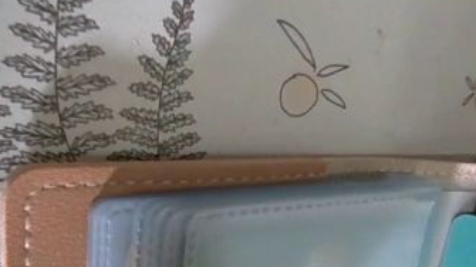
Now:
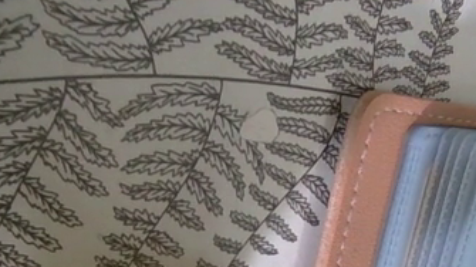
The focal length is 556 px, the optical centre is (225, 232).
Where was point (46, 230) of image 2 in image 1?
out of view
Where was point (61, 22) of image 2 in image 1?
out of view
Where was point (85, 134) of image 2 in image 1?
out of view
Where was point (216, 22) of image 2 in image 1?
out of view
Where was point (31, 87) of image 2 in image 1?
out of view
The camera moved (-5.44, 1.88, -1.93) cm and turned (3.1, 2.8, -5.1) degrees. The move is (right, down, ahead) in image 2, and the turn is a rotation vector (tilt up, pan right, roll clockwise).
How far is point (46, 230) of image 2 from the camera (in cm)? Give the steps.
Match in image 1: out of view, so can't triangulate
Depth ~ 8.1 cm
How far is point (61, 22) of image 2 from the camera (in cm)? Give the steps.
Match in image 1: out of view, so can't triangulate
Depth ~ 7.3 cm
